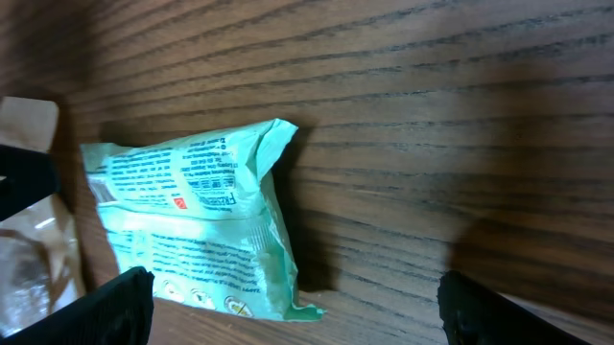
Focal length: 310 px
From the wrist camera's view, which side of the mint-green packet seen at <184, 191> faces away from the gripper: right or left?
left
Which way should the mint-green packet seen at <184, 191> be pushed to move it toward the nearest side edge of the photo, right or left?
left
